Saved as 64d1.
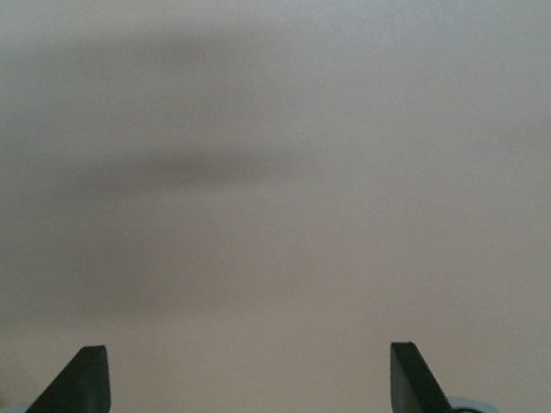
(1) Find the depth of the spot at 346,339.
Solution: 537 mm
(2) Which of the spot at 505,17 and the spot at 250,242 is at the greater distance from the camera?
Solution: the spot at 250,242
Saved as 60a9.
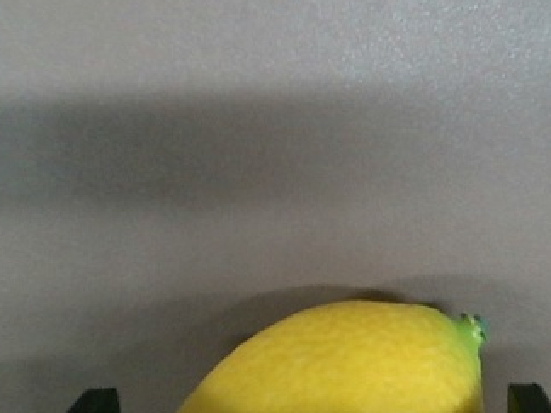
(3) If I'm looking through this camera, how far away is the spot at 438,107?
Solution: 164 mm
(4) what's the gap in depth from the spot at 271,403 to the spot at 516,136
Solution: 27 mm
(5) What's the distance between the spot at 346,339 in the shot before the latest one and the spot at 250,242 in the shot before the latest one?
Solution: 158 mm
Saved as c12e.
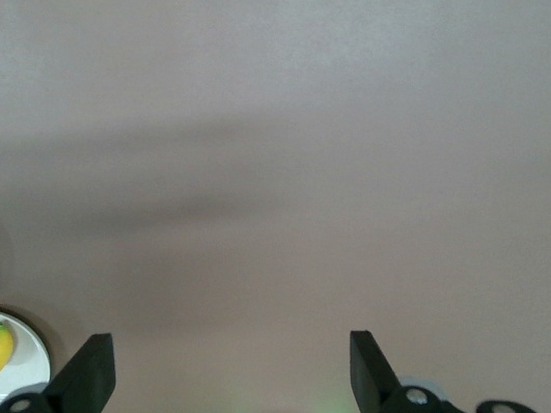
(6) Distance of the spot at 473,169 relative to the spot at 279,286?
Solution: 327 mm
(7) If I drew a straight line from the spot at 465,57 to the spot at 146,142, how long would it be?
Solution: 440 mm
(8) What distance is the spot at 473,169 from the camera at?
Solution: 571 mm
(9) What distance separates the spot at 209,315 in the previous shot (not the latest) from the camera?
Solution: 180 mm
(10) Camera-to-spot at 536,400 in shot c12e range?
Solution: 704 mm
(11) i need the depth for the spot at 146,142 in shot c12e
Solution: 550 mm
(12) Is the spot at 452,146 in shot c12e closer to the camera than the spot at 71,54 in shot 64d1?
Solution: no
